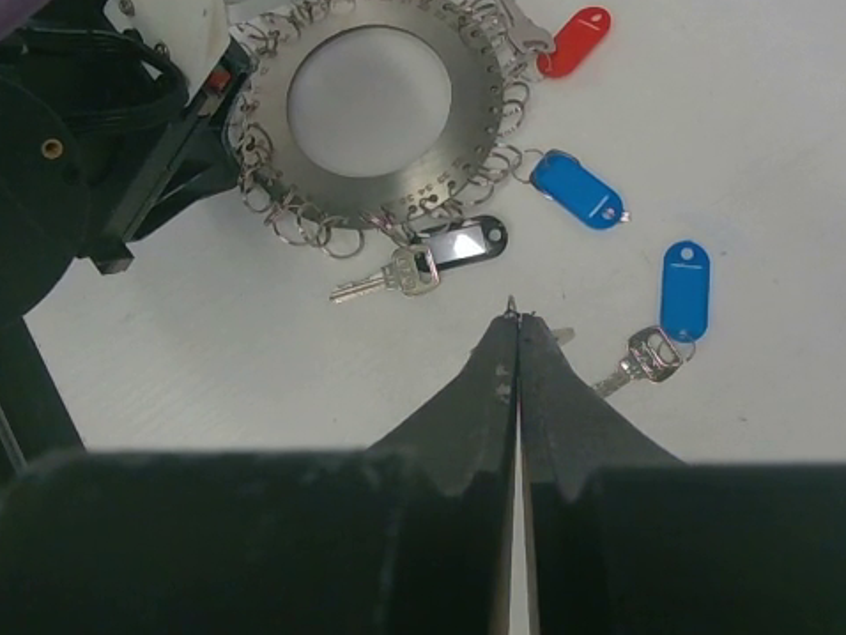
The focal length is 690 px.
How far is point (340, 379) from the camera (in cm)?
32.2
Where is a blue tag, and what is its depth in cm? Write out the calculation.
Location: (685, 299)
Edge pixels: (684, 342), (689, 241)
Apparent span = √((689 − 684)² + (342 − 241)²) = 101 px
Physical span ≈ 4.9 cm
Depth = focal length × physical span / apparent span = 690 × 4.9 / 101 = 33.5 cm
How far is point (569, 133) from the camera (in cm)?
35.0
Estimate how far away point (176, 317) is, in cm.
33.3
